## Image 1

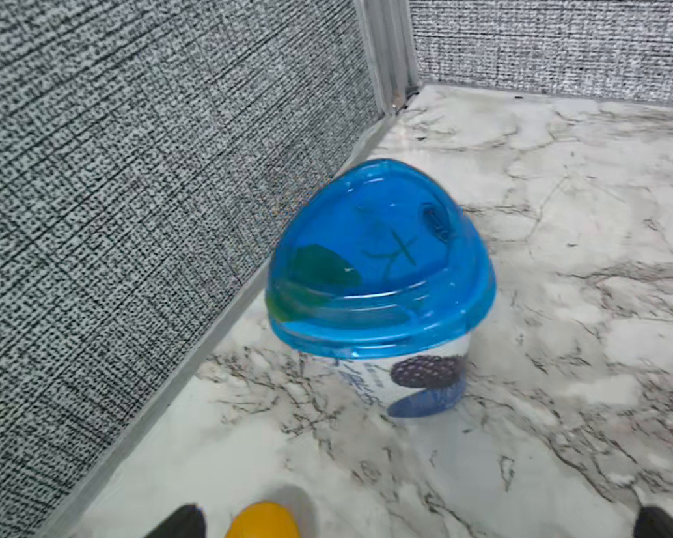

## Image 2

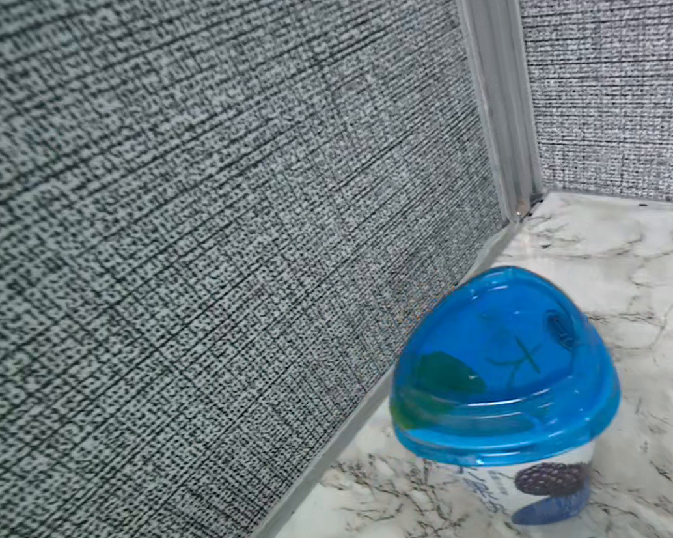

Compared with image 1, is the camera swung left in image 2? Yes
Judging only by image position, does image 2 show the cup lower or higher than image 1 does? Lower
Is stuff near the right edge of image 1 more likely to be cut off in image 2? Yes
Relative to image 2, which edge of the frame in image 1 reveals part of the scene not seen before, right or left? Right
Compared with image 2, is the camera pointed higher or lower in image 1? Lower
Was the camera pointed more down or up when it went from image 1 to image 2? Up
